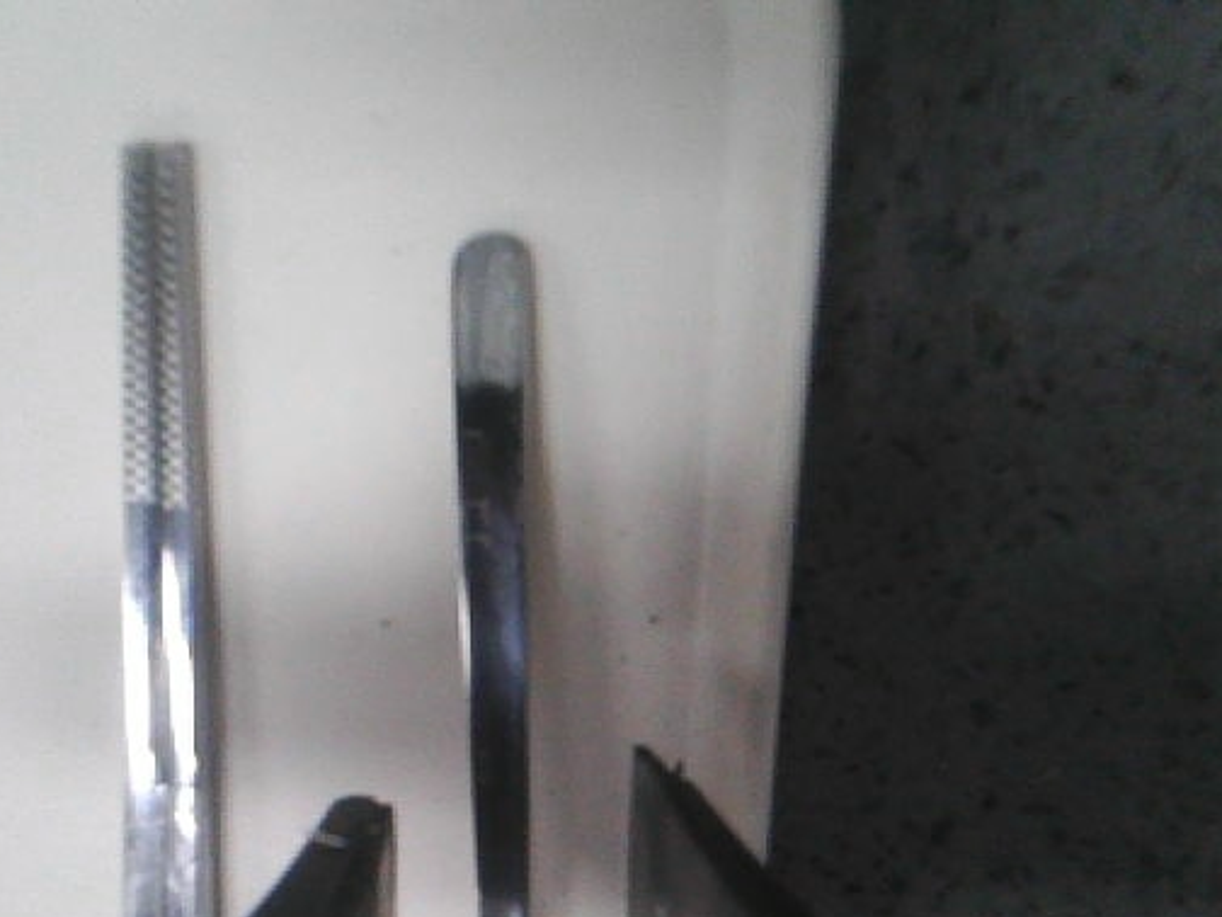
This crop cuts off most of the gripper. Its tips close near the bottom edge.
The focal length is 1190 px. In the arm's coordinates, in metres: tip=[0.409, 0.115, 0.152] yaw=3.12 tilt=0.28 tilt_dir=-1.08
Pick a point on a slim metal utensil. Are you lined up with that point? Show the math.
Slim metal utensil: pixel (168, 605)
Where the gripper would land: (562, 776)
Gap right in the picture ≈ -0.049 m
Gap up in the picture ≈ 0.023 m
Picture right, in the arm's axes = (cos(yaw), sin(yaw)) = (cos(3.12), sin(3.12)) = (-1.000, 0.022)
Picture up, in the arm's axes = (-sin(yaw), cos(yaw)) = (-0.022, -1.000)
Move = gap right × picture right + gap up × picture up = -0.049 × (-1.000, 0.022) + 0.023 × (-0.022, -1.000) = (0.048, -0.024) m
Target = tip + move = (0.409, 0.115) + (0.048, -0.024) = (0.457, 0.091) m
Distance to move = √(0.048² + (-0.024)²) = 0.054 m
Lined up (within 0.02 m)? 0.054 ≥ 0.02, so no
